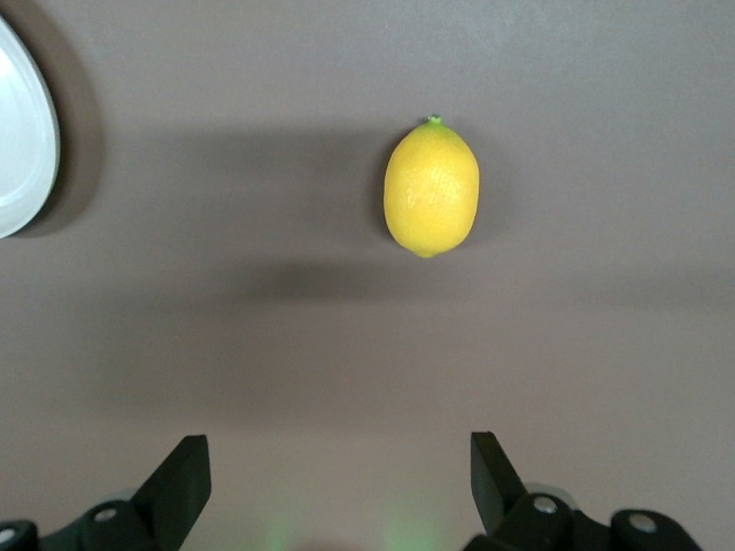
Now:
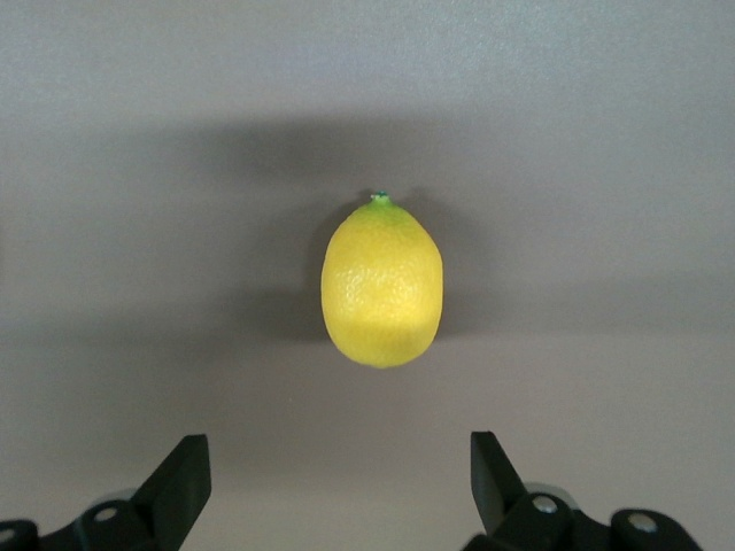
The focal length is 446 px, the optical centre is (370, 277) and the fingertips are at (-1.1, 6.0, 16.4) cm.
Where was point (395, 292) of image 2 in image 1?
[447, 186]
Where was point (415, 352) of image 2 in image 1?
[455, 240]
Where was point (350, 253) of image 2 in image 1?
[414, 155]
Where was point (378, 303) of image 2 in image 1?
[433, 193]
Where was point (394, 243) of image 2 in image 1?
[447, 150]
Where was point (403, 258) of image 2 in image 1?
[454, 161]
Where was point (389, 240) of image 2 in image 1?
[444, 147]
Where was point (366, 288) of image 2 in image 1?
[424, 182]
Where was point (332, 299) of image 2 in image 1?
[396, 192]
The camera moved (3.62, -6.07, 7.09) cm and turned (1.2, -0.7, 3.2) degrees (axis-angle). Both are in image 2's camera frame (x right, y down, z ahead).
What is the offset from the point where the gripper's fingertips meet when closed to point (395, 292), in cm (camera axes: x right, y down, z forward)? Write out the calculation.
In image 1: (447, 186)
Lens distortion: small
Corrected for the turn = (447, 186) rotated by (-1.2, 0.7, -3.2) degrees = (447, 191)
Parallax in y = 191 - 292 = -101 px
Pixels from centre = 191 - 277 = -86 px
Depth = (focal length · move down - pixels from centre · move ahead) / parallax = (446 · (-6.07) - (-86) · 7.09) / (-101) = (-2707.22 - (-609.74)) / (-101) = -2097.48 / (-101) = 20.8 cm
Right of the camera = (x - centre x) · depth / focal length = (395 - 370) · 20.8 / 446 = 1.2 cm
Down from the camera = (y - centre y) · depth / focal length = (292 - 277) · 20.8 / 446 = 0.7 cm
Offset = (right, down, depth) - fingertips = (1.2, 0.7, 20.8) - (-1.1, 6.0, 16.4) = (2.3, -5.3, 4.4) cm
Between the fingers? no
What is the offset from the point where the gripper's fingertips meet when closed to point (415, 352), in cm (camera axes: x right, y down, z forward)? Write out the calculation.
In image 1: (455, 240)
Lens distortion: small
Corrected for the turn = (455, 240) rotated by (-1.2, 0.7, -3.2) degrees = (459, 244)
Parallax in y = 244 - 352 = -108 px
Pixels from centre = 244 - 277 = -33 px
Depth = (focal length · move down - pixels from centre · move ahead) / parallax = (446 · (-6.07) - (-33) · 7.09) / (-108) = (-2707.22 - (-233.97)) / (-108) = -2473.25 / (-108) = 22.9 cm
Right of the camera = (x - centre x) · depth / focal length = (415 - 370) · 22.9 / 446 = 2.3 cm
Down from the camera = (y - centre y) · depth / focal length = (352 - 277) · 22.9 / 446 = 3.9 cm
Offset = (right, down, depth) - fingertips = (2.3, 3.9, 22.9) - (-1.1, 6.0, 16.4) = (3.4, -2.1, 6.5) cm
Between the fingers? no
